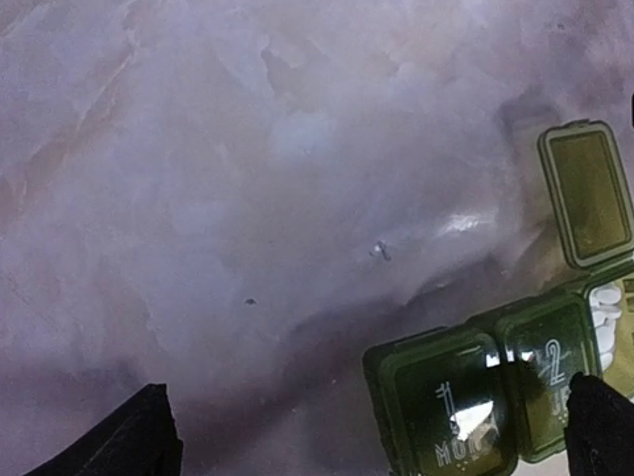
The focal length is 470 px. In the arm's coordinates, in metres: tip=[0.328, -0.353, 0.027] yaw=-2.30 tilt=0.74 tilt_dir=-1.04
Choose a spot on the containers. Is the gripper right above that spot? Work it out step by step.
Containers: at (496, 385)
Where the gripper would land: (371, 412)
Gap right in the image ≈ 0.028 m
Gap up in the image ≈ 0.003 m
Image right, in the arm's axes = (cos(yaw), sin(yaw)) = (cos(-2.30), sin(-2.30)) = (-0.666, -0.746)
Image up, in the arm's axes = (-sin(yaw), cos(yaw)) = (0.746, -0.666)
Move = gap right × image right + gap up × image up = 0.028 × (-0.666, -0.746) + 0.003 × (0.746, -0.666) = (-0.016, -0.023) m
Target = tip + move = (0.328, -0.353) + (-0.016, -0.023) = (0.312, -0.376) m
Length of the move = √((-0.016)² + (-0.023)²) = 0.028 m
Lined up (within 0.02 m)? 0.028 ≥ 0.02, so no
